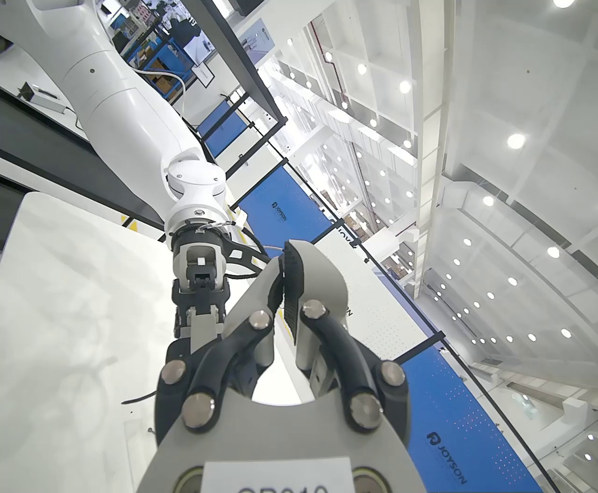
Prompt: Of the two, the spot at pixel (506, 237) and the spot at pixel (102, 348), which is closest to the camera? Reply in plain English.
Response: The spot at pixel (102, 348), it seems.

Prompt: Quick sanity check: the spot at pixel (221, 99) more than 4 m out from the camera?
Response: Nope

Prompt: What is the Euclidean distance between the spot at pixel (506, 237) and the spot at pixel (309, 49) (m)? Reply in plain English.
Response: Close to 4.01 m.

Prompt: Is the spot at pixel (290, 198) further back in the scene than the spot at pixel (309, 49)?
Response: Nope

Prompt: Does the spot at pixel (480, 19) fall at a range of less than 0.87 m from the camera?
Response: Nope

